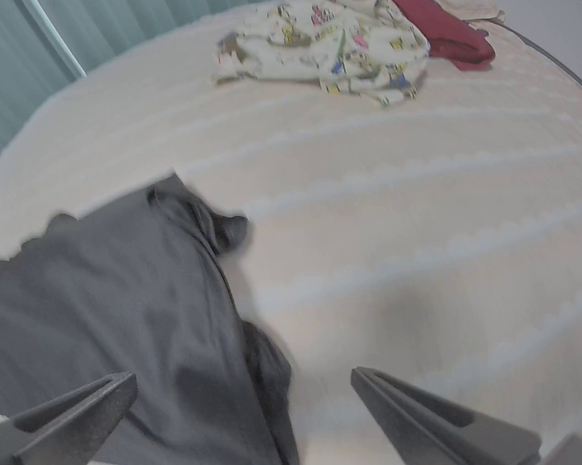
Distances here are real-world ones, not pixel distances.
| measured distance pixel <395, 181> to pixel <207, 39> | 67.3 cm. |
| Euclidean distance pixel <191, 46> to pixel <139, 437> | 79.2 cm. |
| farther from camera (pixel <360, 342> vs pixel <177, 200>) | Pixel <177, 200>. |
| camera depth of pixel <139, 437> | 9.2 cm. |
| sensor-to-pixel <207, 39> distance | 53.8 cm. |
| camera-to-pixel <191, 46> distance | 52.6 cm. |
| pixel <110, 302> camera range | 14.0 cm. |
